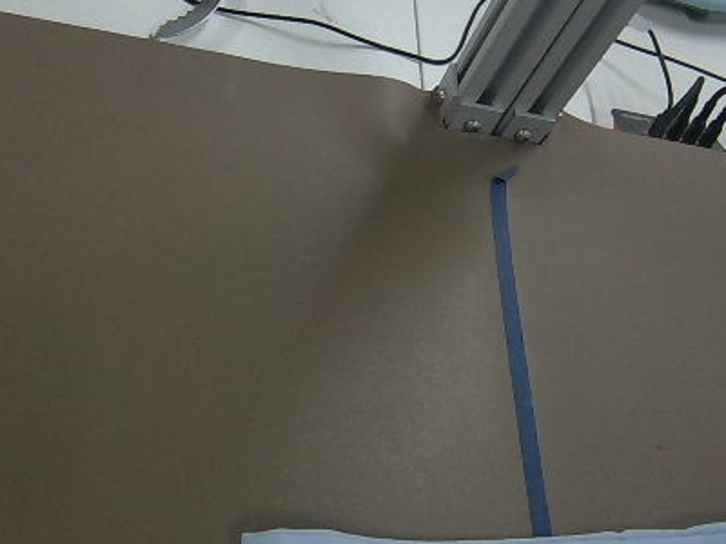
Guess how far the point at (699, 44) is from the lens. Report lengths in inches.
32.0 in
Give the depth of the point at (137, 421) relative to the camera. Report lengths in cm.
35.9 cm
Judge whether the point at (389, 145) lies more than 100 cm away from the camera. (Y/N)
N
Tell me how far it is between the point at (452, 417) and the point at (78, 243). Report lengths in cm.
19.6 cm
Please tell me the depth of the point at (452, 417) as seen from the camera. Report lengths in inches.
16.0 in
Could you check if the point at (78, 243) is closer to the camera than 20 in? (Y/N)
Y
